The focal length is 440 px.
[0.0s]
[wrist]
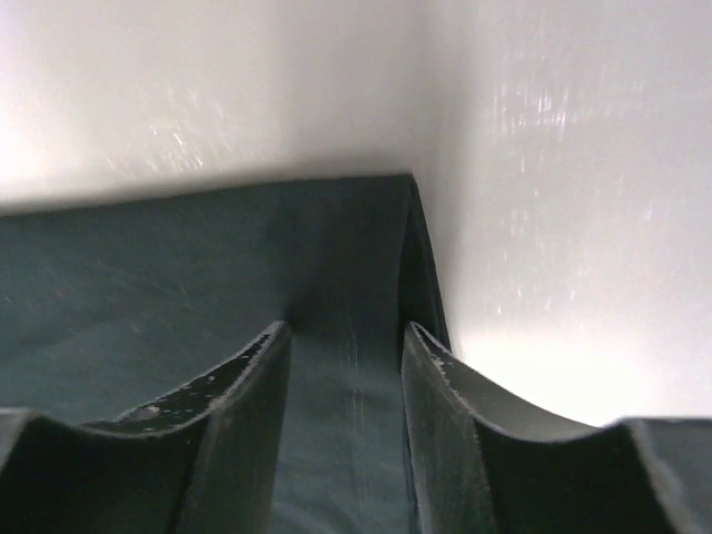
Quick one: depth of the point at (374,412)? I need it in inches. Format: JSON {"estimate_in": 6.6}
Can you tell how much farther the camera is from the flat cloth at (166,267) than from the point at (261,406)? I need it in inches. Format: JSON {"estimate_in": 1.8}
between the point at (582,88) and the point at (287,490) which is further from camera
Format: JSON {"estimate": "point at (287,490)"}
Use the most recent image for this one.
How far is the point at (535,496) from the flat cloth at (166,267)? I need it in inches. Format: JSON {"estimate_in": 5.2}
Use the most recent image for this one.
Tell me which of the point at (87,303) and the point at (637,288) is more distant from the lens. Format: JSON {"estimate": "point at (87,303)"}
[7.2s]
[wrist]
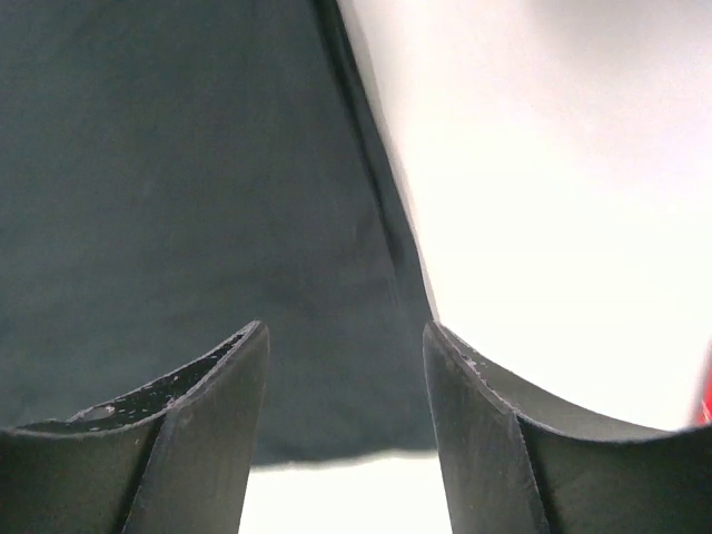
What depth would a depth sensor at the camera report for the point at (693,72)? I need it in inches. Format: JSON {"estimate_in": 6.9}
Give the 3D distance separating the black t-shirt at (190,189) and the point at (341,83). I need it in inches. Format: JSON {"estimate_in": 3.7}
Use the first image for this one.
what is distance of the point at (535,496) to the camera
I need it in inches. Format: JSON {"estimate_in": 2.0}
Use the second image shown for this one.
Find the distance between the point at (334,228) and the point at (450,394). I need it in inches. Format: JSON {"estimate_in": 5.1}
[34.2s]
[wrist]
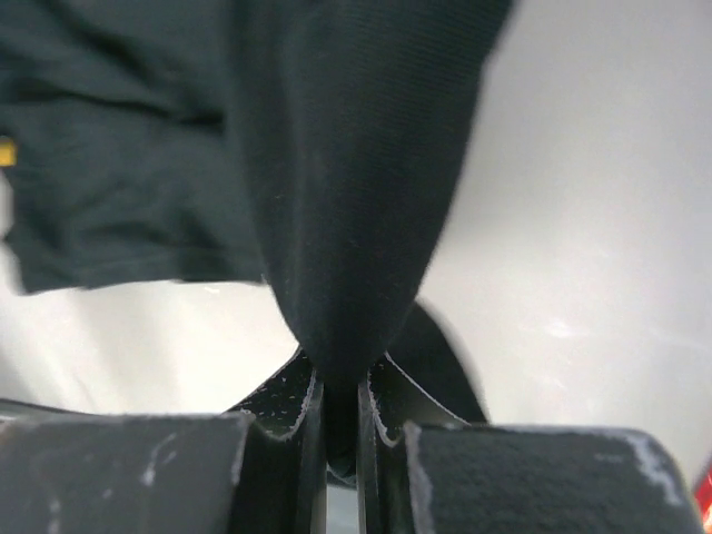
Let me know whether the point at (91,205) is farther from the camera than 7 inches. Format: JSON {"estimate": true}
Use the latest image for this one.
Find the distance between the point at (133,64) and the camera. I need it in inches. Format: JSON {"estimate_in": 10.6}
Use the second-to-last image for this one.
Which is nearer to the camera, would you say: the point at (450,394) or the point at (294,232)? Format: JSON {"estimate": "point at (450,394)"}
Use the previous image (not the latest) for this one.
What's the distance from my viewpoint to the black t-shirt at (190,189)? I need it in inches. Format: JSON {"estimate_in": 8.7}
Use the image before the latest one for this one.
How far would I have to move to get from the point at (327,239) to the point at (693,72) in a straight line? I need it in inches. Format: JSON {"estimate_in": 6.8}
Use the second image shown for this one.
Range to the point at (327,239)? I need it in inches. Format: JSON {"estimate_in": 9.0}
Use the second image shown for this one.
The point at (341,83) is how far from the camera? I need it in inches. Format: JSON {"estimate_in": 7.5}
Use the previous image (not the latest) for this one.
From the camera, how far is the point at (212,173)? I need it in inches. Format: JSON {"estimate_in": 8.5}
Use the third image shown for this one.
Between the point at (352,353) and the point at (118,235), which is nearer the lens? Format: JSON {"estimate": "point at (352,353)"}
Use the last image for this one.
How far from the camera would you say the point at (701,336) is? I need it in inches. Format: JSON {"estimate_in": 10.2}
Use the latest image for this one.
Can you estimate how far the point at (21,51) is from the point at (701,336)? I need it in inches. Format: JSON {"estimate_in": 18.3}
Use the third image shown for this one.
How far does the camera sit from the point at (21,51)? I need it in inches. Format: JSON {"estimate_in": 11.1}
